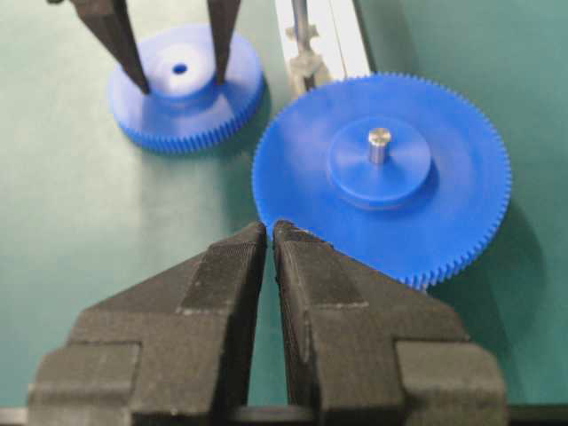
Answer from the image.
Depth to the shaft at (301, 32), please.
39.9 cm.
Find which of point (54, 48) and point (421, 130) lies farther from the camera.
Point (54, 48).
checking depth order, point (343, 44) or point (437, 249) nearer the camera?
Point (437, 249).
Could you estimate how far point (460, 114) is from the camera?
34.6 cm.
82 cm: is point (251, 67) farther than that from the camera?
Nope.
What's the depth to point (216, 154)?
41.7 cm.
